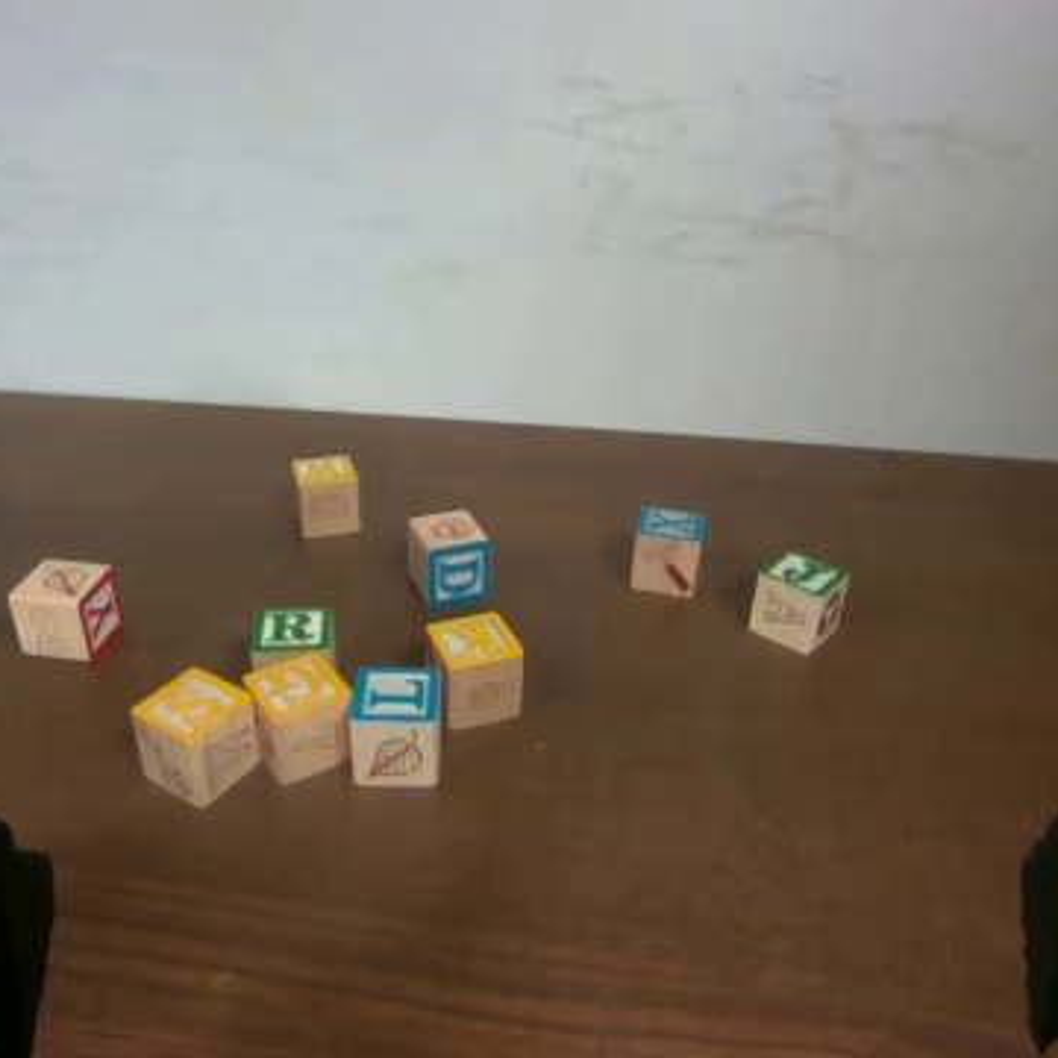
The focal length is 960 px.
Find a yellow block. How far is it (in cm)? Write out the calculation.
Location: (477, 642)
Edge pixels: (433, 649), (511, 633)
Apparent size = √((511 − 433)² + (649 − 633)²) = 80 px
Real size ≈ 3.1 cm
Distance from the camera = focal length × real size / apparent size = 960 × 3.1 / 80 = 37.2 cm
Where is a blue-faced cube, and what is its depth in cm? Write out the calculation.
Location: (451, 548)
Edge pixels: (409, 559), (492, 559)
Apparent size = 492 − 409 = 83 px
Real size ≈ 3.8 cm
Distance from the camera = focal length × real size / apparent size = 960 × 3.8 / 83 = 44.0 cm
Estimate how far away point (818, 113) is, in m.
0.534
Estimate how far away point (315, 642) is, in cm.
36.5
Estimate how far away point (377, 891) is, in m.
0.303
